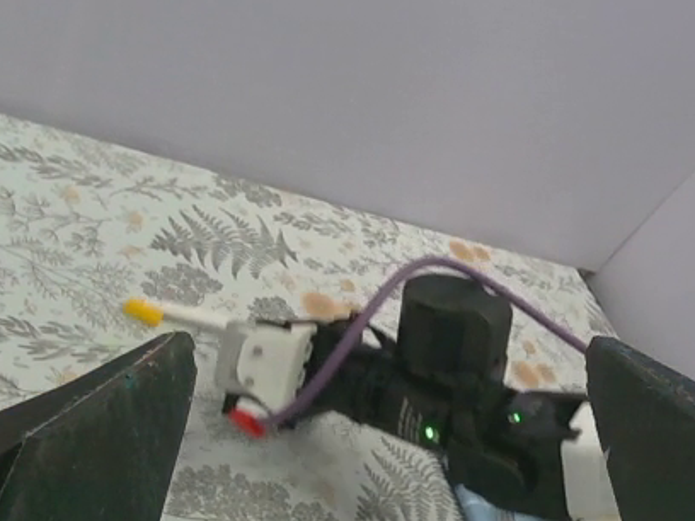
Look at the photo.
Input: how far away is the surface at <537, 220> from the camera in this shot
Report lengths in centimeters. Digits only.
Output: 94.9
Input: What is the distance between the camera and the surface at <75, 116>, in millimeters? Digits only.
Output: 682
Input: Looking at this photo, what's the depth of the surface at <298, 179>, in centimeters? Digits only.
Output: 79.8
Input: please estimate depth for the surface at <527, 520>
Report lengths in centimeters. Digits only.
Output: 58.6
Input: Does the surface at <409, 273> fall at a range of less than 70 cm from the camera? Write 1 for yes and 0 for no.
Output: 1
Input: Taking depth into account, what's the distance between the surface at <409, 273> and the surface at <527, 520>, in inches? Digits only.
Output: 11.2
